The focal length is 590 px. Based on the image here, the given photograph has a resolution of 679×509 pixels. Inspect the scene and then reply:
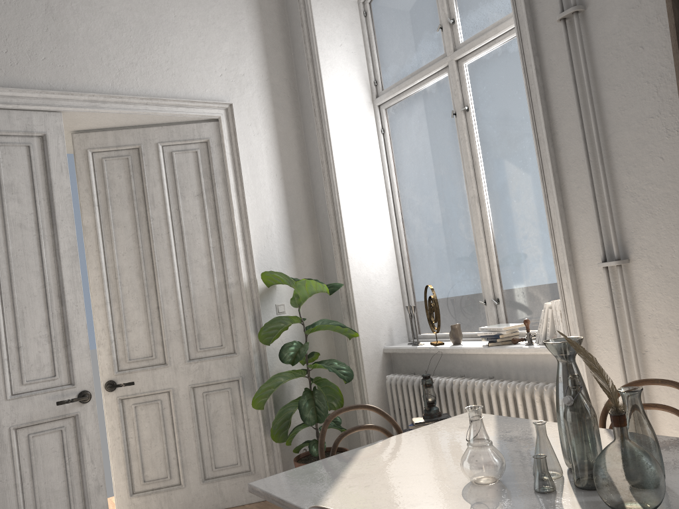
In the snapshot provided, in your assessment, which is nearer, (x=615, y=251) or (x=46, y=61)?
(x=615, y=251)

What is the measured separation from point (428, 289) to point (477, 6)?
199 cm

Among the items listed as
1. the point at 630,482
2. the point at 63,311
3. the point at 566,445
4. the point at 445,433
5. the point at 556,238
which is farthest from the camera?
the point at 63,311

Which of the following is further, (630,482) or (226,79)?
(226,79)

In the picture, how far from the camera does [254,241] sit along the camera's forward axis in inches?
174

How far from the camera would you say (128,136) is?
14.0ft

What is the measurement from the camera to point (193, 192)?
14.2ft

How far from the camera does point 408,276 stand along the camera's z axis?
4.61 metres

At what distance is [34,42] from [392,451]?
338cm

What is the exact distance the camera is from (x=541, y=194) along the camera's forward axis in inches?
139

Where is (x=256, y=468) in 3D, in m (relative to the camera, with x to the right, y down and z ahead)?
(-0.60, 1.50, 4.23)

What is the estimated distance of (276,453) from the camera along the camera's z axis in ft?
14.0

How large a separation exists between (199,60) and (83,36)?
2.64 feet

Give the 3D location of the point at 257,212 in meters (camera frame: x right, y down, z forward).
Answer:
(-0.62, -0.36, 4.46)

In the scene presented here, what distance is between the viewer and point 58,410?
358 cm

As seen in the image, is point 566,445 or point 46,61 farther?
point 46,61

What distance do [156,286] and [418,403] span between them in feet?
6.66

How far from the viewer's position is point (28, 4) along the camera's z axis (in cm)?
376

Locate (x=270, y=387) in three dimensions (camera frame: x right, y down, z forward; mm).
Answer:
(-479, 885, 4068)

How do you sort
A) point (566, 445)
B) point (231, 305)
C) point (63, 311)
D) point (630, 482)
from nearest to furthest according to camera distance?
point (630, 482), point (566, 445), point (63, 311), point (231, 305)

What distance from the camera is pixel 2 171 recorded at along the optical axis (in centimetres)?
359

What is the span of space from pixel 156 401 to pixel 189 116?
206 cm

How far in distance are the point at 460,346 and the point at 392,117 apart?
1.90 meters
